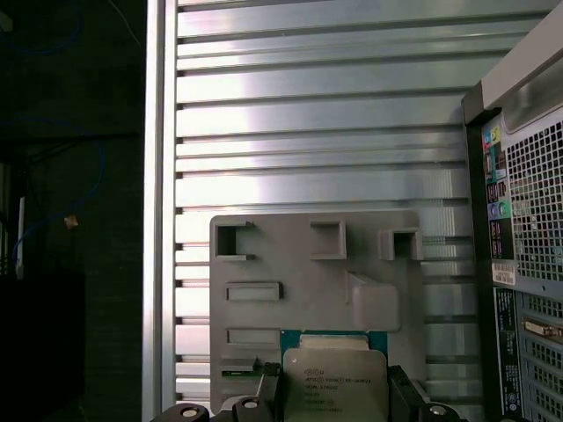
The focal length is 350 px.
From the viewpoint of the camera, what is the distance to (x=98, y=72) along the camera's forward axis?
4.350 ft

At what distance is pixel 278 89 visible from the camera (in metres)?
0.383

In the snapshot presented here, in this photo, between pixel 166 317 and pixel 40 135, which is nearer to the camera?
pixel 166 317

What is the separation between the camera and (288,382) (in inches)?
5.56

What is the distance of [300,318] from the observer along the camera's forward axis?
0.357m

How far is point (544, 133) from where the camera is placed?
25.2 centimetres

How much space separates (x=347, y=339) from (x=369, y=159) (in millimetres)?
251

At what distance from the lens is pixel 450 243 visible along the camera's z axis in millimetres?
354

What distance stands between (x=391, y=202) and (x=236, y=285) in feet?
0.599

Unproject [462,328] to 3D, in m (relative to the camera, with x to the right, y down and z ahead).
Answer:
(0.183, 0.113, 0.348)

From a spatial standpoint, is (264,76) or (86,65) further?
(86,65)

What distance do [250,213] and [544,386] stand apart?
305 mm

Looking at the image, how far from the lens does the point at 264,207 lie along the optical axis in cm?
37.7

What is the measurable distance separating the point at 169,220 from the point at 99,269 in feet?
3.469

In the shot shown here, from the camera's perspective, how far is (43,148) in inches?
52.15

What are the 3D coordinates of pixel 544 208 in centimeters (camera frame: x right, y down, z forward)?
(19.8, -0.5, 25.8)

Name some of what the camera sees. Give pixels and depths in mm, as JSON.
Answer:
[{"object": "tray", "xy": [317, 265], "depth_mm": 359}]

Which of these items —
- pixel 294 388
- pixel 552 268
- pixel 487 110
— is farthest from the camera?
pixel 487 110
